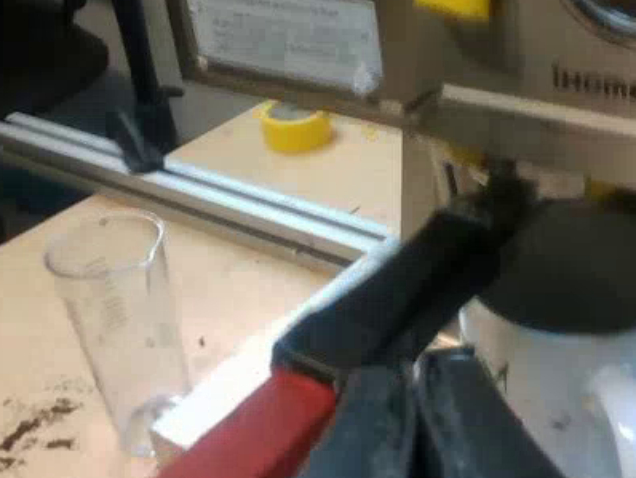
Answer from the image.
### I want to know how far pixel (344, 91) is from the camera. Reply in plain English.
It's roughly 27.0cm from the lens.

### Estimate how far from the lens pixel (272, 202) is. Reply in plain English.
I'd estimate 65.2cm.

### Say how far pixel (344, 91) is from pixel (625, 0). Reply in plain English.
8.8cm or so.

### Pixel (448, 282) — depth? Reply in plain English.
I'd estimate 25.9cm.

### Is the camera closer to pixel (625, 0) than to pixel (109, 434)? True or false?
True

